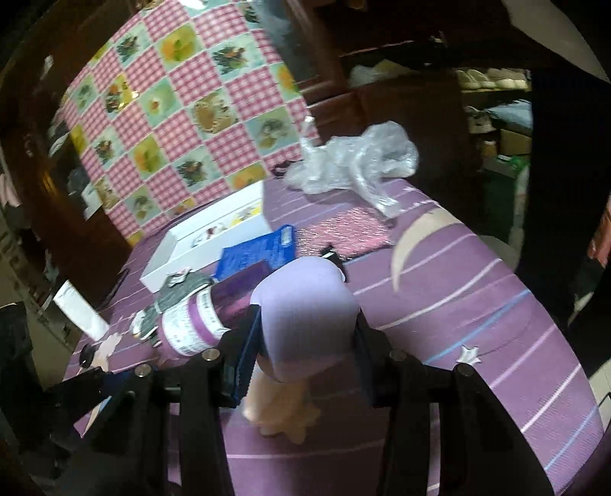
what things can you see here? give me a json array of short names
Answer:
["gripper", "rounded pale purple object", "purple patterned cloth", "white box", "blue packet", "pink textured pouch", "clear plastic bag", "container with a white label", "checkered patchwork fabric", "shoes"]
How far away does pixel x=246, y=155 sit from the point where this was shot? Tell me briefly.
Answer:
Looks like 61.3cm.
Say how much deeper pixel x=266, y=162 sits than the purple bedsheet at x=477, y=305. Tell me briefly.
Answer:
My estimate is 49.6cm.
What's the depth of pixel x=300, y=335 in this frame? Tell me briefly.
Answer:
It's about 10.0cm away.
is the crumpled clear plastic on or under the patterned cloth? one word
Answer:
on
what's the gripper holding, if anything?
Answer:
a smooth, rounded pale purple object
